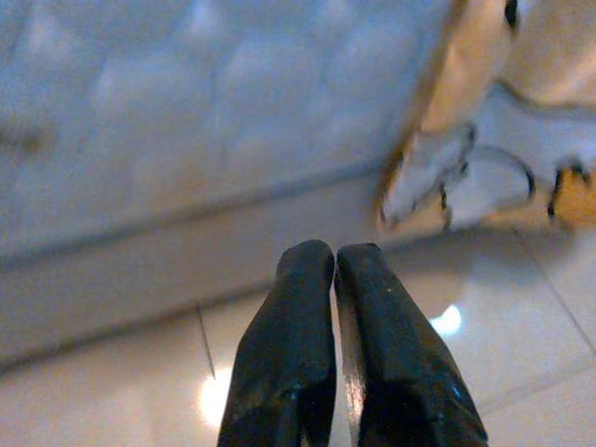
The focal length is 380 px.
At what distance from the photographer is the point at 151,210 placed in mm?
277

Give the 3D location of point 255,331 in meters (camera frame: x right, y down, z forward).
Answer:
(-0.009, 0.019, 0.068)

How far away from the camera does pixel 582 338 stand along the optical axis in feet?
2.03

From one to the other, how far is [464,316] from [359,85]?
0.50m

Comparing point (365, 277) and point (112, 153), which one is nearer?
point (365, 277)

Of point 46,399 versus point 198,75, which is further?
point 46,399

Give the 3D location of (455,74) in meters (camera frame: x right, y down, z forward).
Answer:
(0.089, -0.089, 0.222)

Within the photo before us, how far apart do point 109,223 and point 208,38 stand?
158 mm

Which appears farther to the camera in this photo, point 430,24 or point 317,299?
point 430,24

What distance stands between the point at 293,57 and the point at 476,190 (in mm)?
258

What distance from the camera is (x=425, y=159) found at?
0.965ft

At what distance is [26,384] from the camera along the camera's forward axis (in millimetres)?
508

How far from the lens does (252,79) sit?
0.690 ft

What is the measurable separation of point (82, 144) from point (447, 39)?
0.747 ft

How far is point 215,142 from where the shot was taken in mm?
241

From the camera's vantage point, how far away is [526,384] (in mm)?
578

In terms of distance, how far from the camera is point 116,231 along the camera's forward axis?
28.4cm
